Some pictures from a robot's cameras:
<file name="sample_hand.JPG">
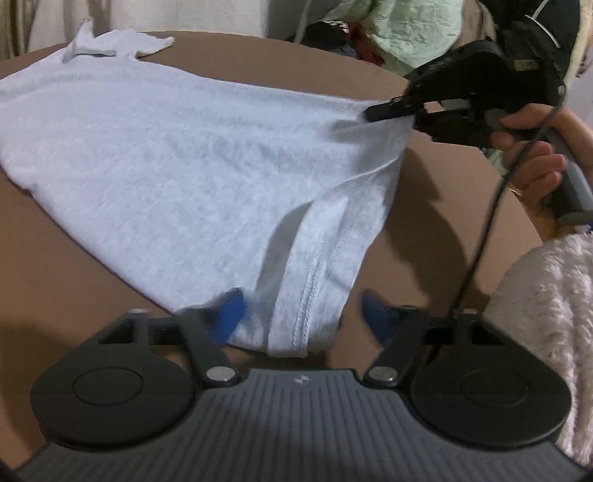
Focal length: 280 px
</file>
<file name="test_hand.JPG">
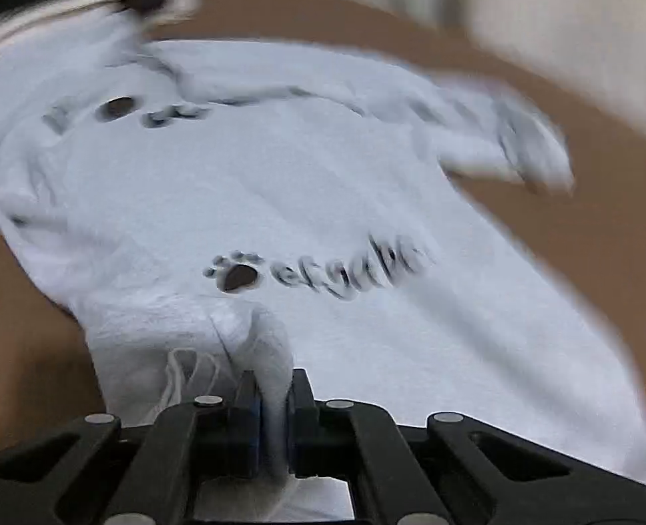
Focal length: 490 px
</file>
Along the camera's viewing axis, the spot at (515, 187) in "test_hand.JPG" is 35.0 centimetres out.
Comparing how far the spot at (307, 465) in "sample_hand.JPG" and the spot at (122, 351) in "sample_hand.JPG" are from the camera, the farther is the spot at (122, 351) in "sample_hand.JPG".
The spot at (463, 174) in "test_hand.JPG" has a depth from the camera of 35.1 centimetres.
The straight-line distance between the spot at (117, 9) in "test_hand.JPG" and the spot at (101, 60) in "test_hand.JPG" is 8.6 centimetres.
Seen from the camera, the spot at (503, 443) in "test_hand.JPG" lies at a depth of 8.3 centimetres.
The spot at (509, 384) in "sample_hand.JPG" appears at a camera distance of 4.8 centimetres.
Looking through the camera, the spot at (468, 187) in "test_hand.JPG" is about 34.1 centimetres away.
